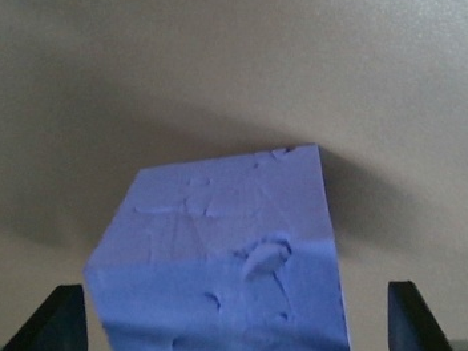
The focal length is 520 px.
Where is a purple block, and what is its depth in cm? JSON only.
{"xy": [213, 271], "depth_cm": 12.0}
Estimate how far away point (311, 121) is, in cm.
17.2
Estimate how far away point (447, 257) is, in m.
0.186
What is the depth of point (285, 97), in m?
0.170
